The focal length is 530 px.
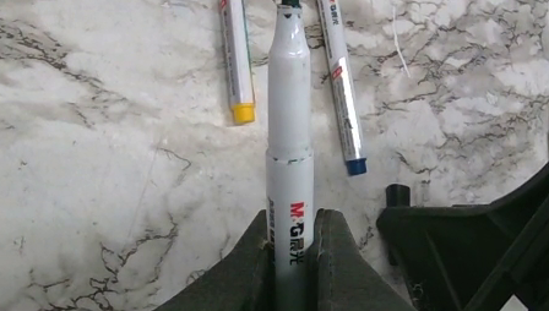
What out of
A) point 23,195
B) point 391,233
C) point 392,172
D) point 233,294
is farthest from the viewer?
point 392,172

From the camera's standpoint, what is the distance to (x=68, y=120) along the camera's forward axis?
0.674 ft

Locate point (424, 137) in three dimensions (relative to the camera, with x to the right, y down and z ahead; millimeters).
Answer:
(86, -10, 296)

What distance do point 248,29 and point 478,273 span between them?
0.148m

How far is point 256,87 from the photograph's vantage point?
24.7 cm

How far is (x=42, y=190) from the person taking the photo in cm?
19.9

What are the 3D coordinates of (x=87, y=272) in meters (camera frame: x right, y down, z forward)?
(-0.069, 0.043, 0.203)

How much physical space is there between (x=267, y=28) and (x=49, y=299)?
0.480ft

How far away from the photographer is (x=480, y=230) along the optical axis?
0.210 meters

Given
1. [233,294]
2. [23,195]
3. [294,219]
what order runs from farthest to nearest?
1. [23,195]
2. [294,219]
3. [233,294]

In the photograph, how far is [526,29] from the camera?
0.357m

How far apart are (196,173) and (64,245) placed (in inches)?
2.26

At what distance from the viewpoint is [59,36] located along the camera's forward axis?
20.7 cm

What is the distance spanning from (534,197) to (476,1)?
0.191 m

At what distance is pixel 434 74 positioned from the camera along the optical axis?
306mm

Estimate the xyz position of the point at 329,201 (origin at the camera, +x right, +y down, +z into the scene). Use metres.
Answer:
(0.027, 0.023, 0.260)

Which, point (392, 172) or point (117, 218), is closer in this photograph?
point (117, 218)

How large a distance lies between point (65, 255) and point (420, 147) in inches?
7.42

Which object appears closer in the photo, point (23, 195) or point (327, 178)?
point (23, 195)

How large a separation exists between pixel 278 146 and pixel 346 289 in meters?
0.030

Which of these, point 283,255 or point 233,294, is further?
point 283,255

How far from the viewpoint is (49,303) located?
19.6cm

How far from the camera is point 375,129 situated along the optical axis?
27.9 centimetres
